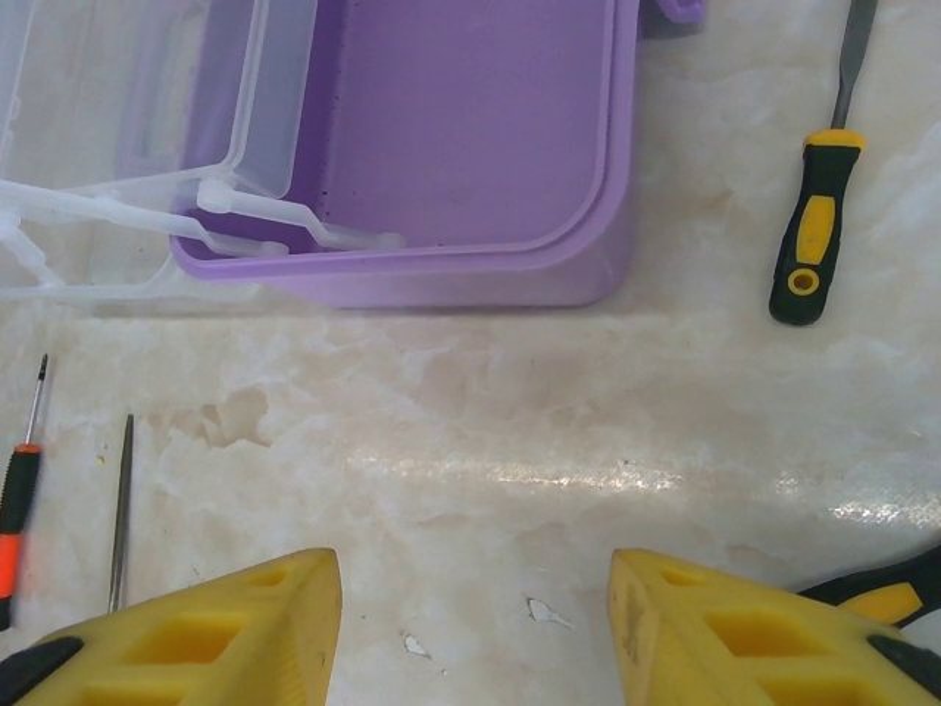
Forward gap along the tool axis between gripper tips and the yellow-and-black screwdriver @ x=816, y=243?

102 millimeters

Along the gripper frame's vertical axis, how far is the case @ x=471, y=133 from where the gripper points?

53 millimeters up

left or right to line up w/ the yellow-and-black screwdriver?

Right

Given the wrist camera frame, should the end effector be moved up or down to point directly at the yellow-and-black screwdriver?

Up

how far forward along the gripper's axis is the case relative to the finger tips

188 millimeters

